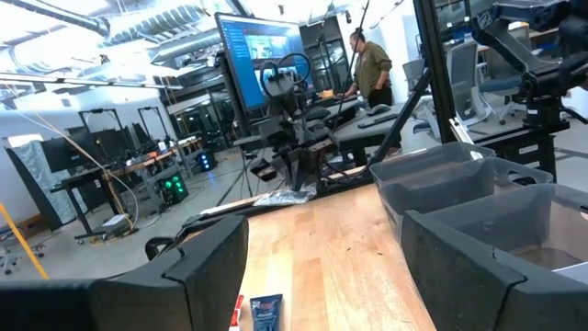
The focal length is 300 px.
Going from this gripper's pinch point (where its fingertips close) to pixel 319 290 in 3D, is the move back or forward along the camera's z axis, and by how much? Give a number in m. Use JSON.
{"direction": "forward", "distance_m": 0.305}

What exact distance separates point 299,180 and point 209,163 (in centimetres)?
504.1

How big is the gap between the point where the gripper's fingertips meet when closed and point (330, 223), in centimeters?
50.8

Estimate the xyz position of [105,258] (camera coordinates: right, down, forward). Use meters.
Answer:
(-2.157, 1.015, 3.320)

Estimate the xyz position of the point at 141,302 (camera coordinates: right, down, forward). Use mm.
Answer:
(-24, 21, 46)

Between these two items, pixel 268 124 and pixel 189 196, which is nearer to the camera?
pixel 268 124

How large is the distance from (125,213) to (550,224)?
4.790 meters

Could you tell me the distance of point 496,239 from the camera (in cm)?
36.5

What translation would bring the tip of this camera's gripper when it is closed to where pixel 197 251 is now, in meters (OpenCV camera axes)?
(-0.034, 0.001, -0.038)

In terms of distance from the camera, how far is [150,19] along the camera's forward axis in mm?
4039

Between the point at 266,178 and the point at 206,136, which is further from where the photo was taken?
the point at 206,136

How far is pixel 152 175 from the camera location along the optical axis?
4.740 metres

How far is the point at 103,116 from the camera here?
15.595 ft

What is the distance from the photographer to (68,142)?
12.174 feet

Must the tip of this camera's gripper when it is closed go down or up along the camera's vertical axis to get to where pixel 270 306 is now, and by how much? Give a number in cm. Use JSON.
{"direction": "down", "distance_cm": 16.2}

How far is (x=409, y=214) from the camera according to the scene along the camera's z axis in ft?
0.329

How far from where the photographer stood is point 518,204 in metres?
0.357

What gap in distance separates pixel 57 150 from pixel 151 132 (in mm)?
1568

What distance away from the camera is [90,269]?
3.148 m

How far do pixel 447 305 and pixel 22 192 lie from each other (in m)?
6.197

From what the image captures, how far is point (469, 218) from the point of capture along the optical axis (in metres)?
0.357

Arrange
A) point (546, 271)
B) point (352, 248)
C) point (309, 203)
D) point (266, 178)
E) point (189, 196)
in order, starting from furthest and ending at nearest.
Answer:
point (189, 196) → point (309, 203) → point (266, 178) → point (352, 248) → point (546, 271)

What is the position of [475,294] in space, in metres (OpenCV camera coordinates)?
(0.041, 0.029, 0.067)

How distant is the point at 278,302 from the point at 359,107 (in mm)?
1366

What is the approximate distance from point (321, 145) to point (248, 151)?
0.897m

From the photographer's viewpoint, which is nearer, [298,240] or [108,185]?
[298,240]

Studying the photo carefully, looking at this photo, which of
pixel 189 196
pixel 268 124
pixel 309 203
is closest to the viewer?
pixel 268 124
